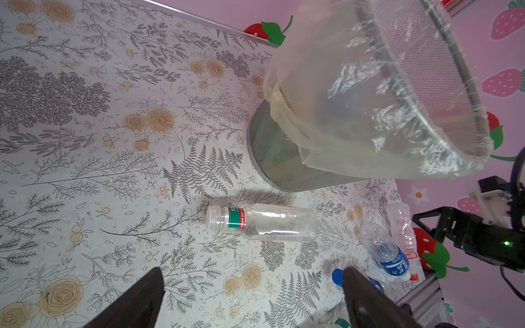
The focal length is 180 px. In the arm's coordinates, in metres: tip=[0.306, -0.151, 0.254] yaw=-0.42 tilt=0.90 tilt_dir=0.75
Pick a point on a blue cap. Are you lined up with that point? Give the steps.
Blue cap: at (338, 272)
Spot straight below the gripper: (190, 250)
Error right in the image ≈ 0.297 m
Error up in the image ≈ -0.045 m
Image right, in the arm's axes = (cos(yaw), sin(yaw)) = (cos(-0.42), sin(-0.42)) = (0.913, -0.408)
Image up, in the arm's axes = (-sin(yaw), cos(yaw)) = (0.408, 0.913)
Move = error right × image right + error up × image up = 0.297 × (0.913, -0.408) + (-0.045) × (0.408, 0.913) = (0.253, -0.162) m
Target = tip + move = (0.306, -0.151) + (0.253, -0.162) = (0.559, -0.313) m
Length of the move = √(0.253² + (-0.162)²) = 0.300 m
Lined up (within 0.02 m)? 0.300 ≥ 0.02, so no
